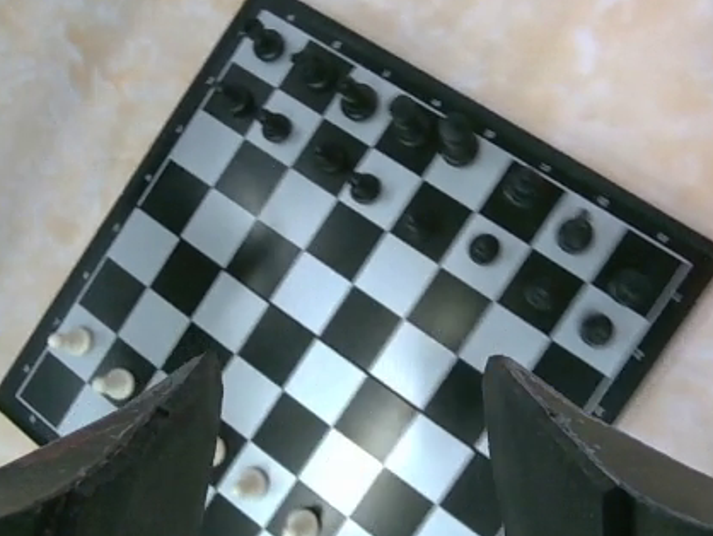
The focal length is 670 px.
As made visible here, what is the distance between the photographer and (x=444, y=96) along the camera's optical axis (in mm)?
341

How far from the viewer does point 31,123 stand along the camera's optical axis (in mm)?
414

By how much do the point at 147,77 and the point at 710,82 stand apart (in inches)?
12.12

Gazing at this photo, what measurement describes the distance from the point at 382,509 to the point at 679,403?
151 millimetres

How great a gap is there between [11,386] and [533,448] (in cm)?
35.6

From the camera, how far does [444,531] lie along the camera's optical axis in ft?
1.036

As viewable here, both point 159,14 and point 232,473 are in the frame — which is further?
point 159,14

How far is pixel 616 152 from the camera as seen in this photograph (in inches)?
13.08

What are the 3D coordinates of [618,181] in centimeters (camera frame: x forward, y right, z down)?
(33.0, 13.1, -4.3)

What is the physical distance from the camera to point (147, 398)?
0.113 m

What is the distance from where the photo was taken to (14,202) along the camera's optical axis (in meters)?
0.411

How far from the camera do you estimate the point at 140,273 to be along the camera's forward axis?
14.48 inches

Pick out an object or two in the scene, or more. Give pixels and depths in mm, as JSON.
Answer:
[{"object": "board", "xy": [353, 318], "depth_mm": 337}]

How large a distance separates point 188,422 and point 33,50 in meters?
0.383

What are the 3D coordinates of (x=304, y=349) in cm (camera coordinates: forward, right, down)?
(34.1, -2.6, 4.1)

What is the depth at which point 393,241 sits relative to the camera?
1.103 feet

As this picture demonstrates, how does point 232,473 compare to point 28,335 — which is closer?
point 232,473

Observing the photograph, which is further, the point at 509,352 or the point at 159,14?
the point at 159,14
